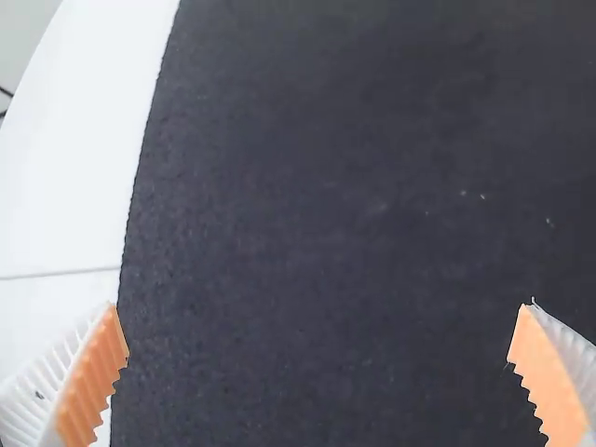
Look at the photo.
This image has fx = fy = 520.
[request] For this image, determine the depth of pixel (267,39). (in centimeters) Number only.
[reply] 52.6
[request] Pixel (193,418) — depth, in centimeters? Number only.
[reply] 33.7
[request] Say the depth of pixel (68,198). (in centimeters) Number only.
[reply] 47.0
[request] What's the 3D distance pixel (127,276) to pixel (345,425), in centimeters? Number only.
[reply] 21.5
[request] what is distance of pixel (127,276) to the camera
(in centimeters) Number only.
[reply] 40.1
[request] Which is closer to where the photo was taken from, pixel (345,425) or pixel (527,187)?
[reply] pixel (345,425)
